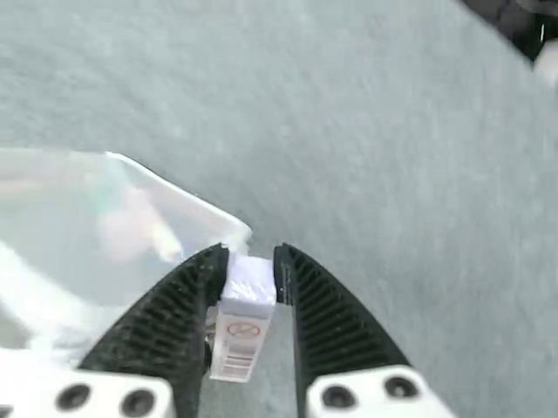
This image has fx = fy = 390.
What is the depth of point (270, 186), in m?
0.315
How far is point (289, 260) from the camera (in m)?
0.128
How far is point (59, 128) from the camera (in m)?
0.295
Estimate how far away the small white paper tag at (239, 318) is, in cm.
12.5
